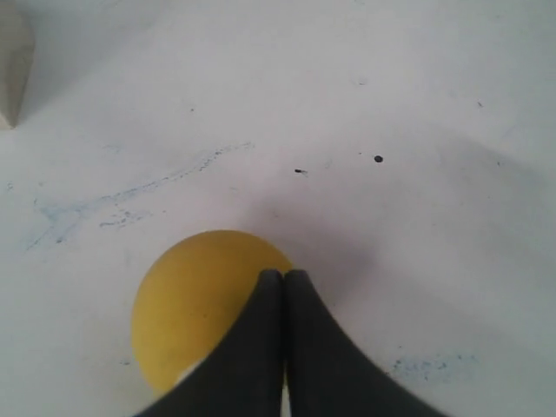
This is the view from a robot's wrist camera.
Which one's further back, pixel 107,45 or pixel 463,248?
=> pixel 107,45
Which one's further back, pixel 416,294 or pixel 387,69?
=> pixel 387,69
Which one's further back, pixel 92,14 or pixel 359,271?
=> pixel 92,14
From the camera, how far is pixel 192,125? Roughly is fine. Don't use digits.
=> two hundred seventeen millimetres
